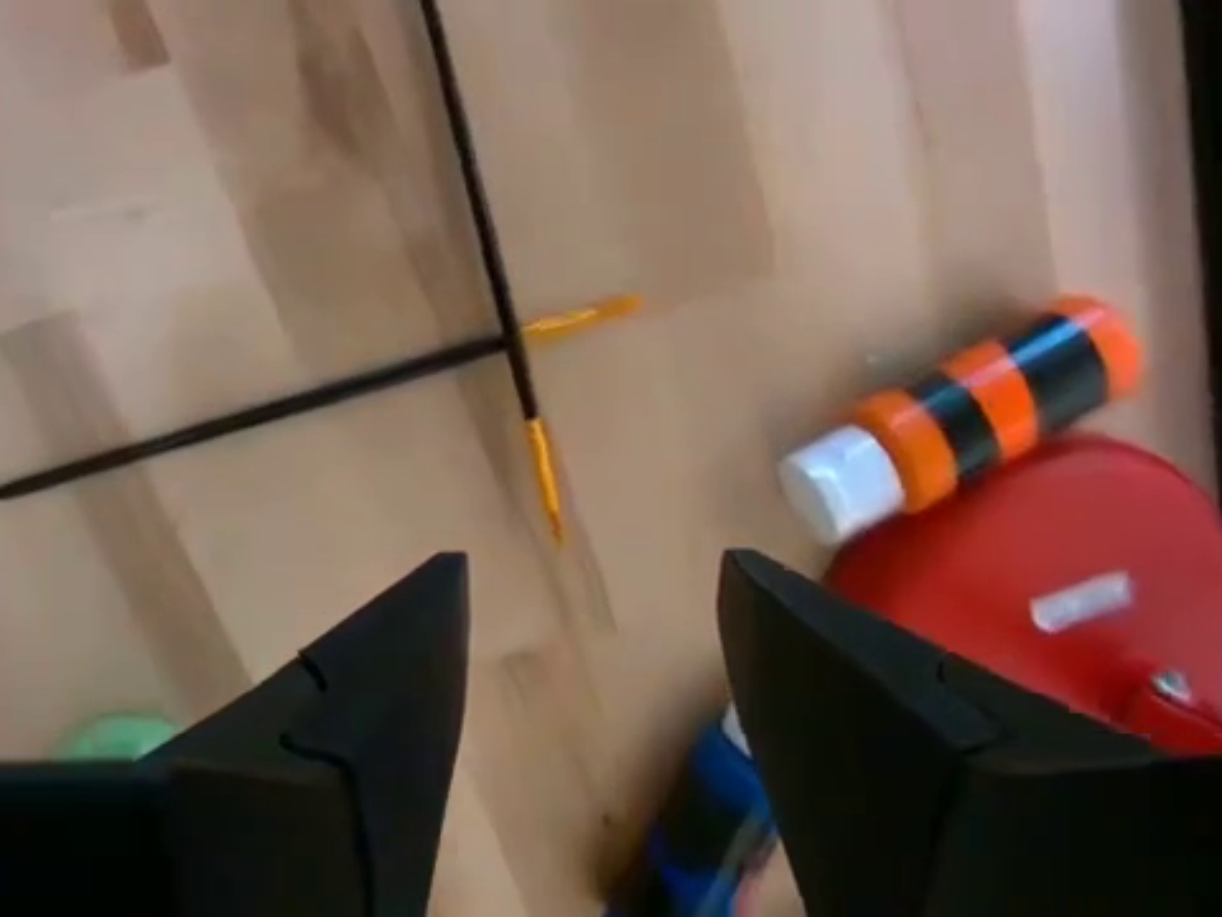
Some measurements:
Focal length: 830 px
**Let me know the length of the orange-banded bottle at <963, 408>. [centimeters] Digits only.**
10.3

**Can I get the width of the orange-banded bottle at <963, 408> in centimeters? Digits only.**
3.0

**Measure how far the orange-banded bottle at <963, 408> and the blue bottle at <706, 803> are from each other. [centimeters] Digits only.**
13.1

